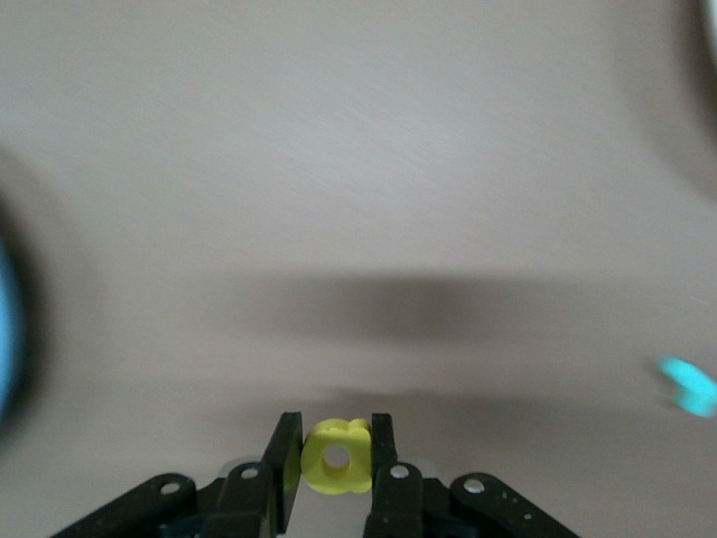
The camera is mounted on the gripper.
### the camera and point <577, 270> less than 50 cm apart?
Yep.

